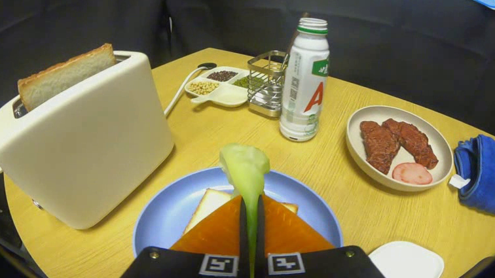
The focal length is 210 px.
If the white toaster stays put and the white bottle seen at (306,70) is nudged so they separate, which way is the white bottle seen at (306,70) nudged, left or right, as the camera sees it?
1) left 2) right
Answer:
2)
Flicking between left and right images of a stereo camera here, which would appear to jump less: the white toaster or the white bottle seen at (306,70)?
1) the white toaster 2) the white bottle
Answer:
2)
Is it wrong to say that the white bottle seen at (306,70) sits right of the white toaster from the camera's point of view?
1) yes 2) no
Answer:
2)
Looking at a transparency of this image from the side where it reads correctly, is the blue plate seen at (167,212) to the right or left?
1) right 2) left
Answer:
2)
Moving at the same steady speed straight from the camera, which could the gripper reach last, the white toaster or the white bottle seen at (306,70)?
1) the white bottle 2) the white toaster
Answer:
1)
